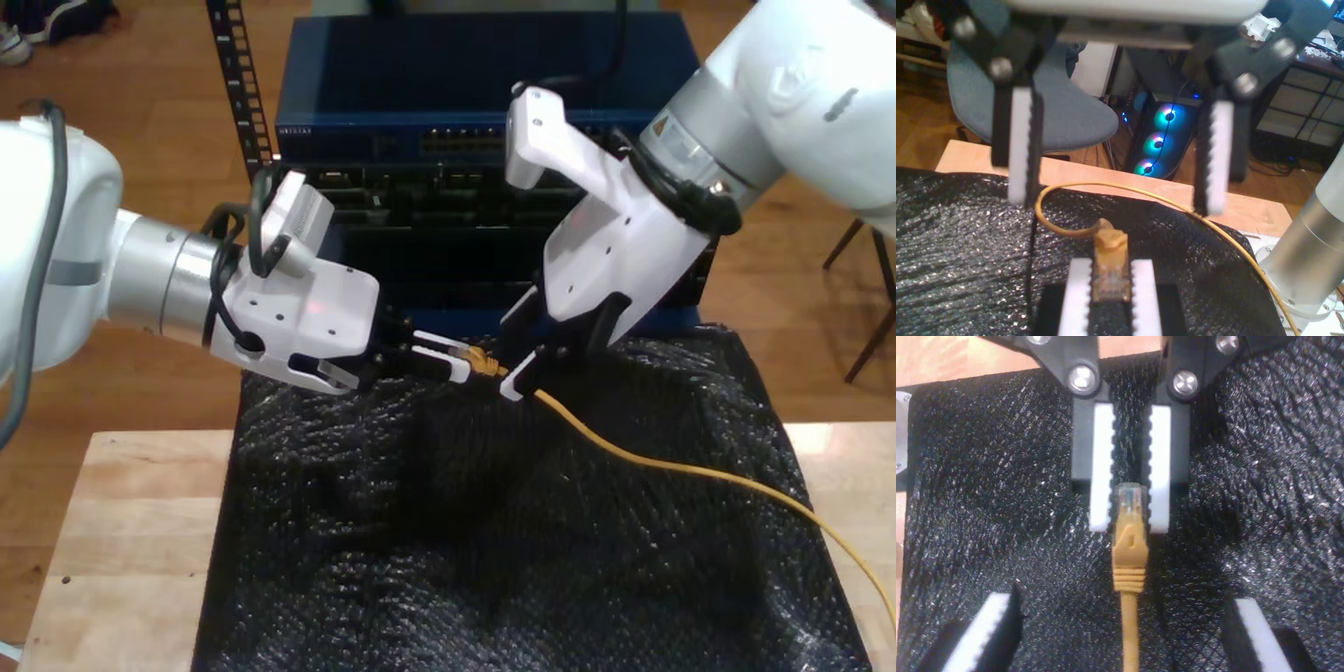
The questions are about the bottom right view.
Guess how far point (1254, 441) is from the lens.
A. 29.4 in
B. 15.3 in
B.
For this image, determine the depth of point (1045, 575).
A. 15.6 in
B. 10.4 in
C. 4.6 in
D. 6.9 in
A.
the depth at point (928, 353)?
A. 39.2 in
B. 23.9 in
B.
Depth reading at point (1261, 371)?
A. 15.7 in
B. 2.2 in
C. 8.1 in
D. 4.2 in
A.
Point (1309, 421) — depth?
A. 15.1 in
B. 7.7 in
A.
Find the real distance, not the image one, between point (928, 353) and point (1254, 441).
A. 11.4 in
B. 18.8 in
B.
